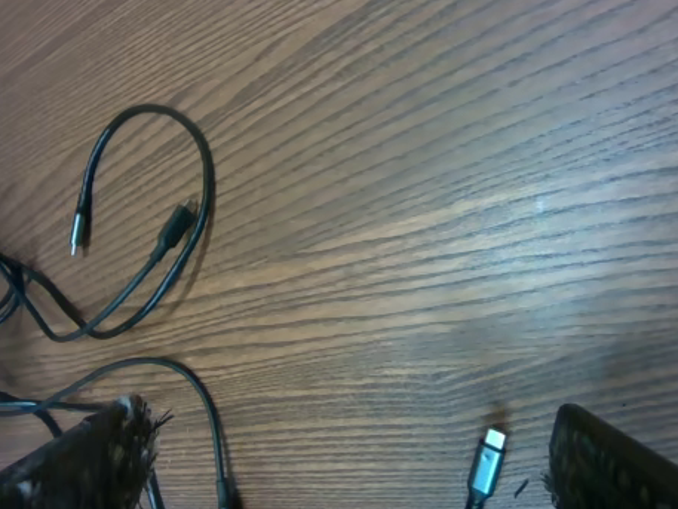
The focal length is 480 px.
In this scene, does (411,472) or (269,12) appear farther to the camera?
(269,12)

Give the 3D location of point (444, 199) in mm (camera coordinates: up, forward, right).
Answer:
(25, 220, 49)

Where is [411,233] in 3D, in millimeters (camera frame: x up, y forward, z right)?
(10, 227, 35)

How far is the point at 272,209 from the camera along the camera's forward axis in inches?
10.44

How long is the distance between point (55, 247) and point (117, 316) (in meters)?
0.083

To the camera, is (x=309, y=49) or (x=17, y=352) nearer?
(x=309, y=49)

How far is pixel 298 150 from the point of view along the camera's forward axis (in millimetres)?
259

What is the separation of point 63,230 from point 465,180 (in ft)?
0.947

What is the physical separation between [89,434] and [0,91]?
1.415 ft

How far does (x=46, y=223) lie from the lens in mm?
360

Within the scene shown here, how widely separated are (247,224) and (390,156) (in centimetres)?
9.2

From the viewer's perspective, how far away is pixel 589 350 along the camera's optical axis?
0.621ft

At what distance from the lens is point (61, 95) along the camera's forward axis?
0.360 metres

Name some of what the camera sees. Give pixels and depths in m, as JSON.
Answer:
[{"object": "silver plug", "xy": [488, 463], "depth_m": 0.199}, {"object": "worktop", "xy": [511, 163], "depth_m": 0.207}]

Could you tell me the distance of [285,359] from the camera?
257 millimetres

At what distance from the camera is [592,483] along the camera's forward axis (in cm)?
7.6

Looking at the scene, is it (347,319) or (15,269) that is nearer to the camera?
(347,319)

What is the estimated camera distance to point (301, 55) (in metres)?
0.261
